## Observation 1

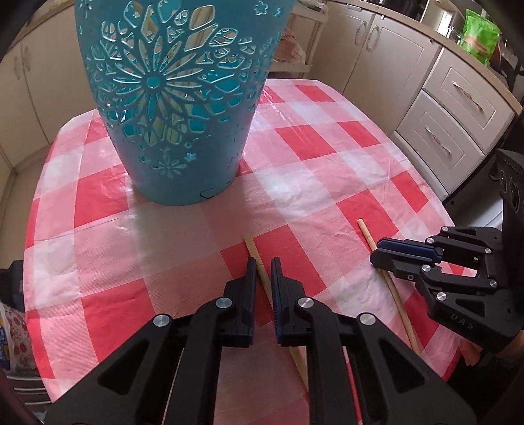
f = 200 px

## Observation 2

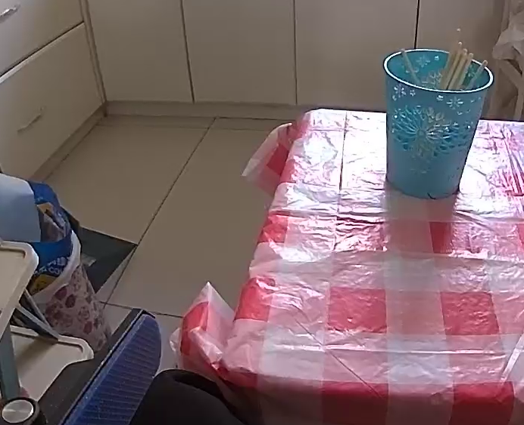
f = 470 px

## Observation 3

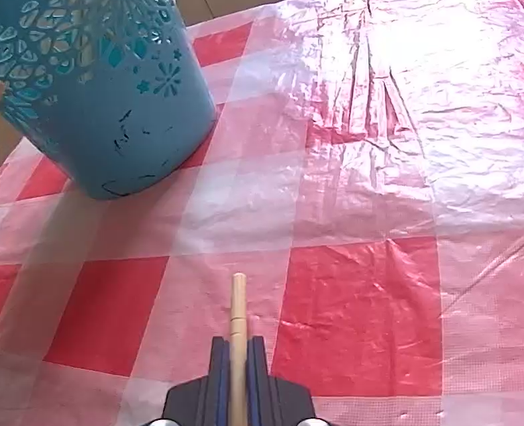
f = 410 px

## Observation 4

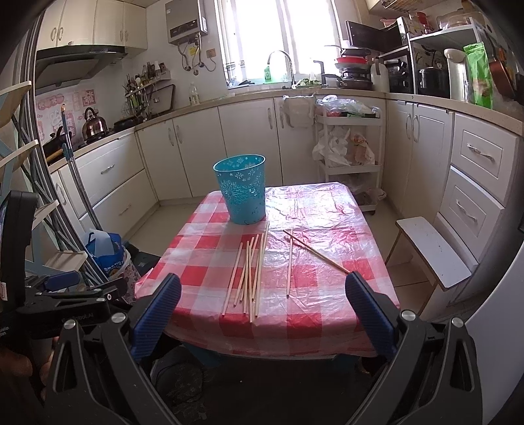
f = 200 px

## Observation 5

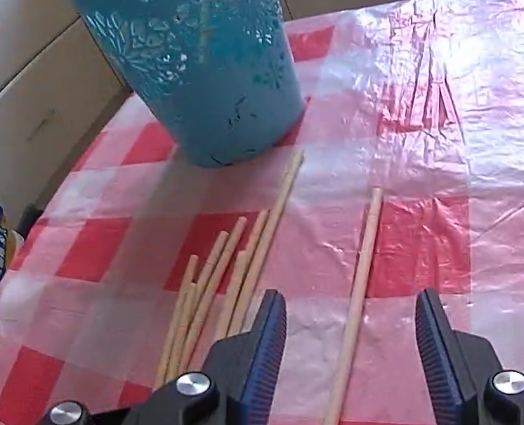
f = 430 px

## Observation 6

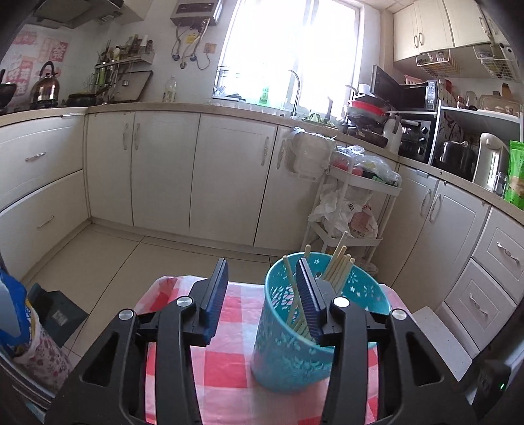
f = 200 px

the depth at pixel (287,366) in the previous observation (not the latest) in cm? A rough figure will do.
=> 18 cm
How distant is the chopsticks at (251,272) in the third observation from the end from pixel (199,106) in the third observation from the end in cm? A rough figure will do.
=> 125 cm
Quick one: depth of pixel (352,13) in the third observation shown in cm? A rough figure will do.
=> 27 cm
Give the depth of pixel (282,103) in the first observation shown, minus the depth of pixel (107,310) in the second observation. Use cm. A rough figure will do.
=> -77 cm
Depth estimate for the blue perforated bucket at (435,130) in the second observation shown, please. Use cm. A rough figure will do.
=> 50 cm
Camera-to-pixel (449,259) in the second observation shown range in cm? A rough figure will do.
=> 48 cm
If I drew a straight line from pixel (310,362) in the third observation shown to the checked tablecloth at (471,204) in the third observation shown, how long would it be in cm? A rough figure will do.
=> 8 cm
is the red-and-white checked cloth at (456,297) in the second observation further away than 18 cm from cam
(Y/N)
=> Y
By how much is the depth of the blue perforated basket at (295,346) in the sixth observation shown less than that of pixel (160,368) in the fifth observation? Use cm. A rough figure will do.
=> 8 cm
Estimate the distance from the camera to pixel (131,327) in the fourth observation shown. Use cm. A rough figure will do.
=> 7 cm
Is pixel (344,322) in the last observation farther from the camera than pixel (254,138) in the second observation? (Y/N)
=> N
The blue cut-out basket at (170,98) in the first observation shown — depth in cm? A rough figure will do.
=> 7 cm
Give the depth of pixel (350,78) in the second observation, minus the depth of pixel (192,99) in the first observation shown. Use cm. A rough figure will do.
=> 136 cm
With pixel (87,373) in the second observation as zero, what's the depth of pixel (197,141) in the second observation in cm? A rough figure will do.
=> 146 cm
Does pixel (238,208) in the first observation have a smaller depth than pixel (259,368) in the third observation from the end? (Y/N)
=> Y
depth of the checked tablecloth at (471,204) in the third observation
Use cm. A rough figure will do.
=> 14 cm
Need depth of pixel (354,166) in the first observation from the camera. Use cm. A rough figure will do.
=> 21 cm
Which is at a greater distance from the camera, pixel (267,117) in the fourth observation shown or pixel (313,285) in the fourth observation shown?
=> pixel (267,117) in the fourth observation shown
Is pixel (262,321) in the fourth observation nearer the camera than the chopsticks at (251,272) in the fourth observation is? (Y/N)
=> Y
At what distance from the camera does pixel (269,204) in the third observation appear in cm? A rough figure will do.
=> 18 cm
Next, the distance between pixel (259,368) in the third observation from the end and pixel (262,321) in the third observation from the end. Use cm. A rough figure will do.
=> 43 cm
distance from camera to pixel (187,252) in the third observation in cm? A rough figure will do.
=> 18 cm
